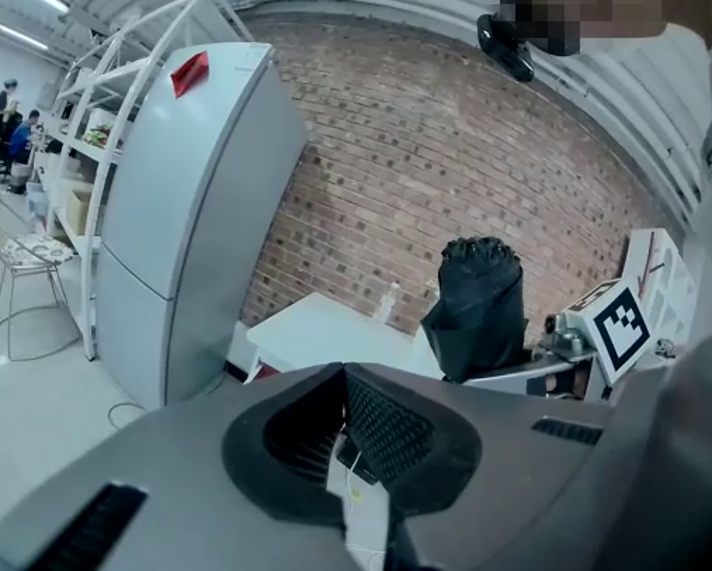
Determine whether the point seen at <478, 307> is located at a distance greater than 50 centimetres from the camera.
Answer: Nope
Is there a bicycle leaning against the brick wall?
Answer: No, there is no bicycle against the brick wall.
200 centimetres: is the spot at pixel <287, 290> farther than that from the camera?
Answer: Nope
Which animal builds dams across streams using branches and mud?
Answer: A beaver
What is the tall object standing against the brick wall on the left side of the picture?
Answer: A grey refrigerator
Can you measure the point seen at <478, 307> to the spot at pixel <295, 71>? Use a full sentence.
Answer: A straight line from the point seen at <478, 307> to the spot at pixel <295, 71> would be 154.4 centimetres long.
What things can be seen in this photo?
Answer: Fridge, brick wall, white shelves, stool, white table, black-wrapped object, black-and-white marker, people
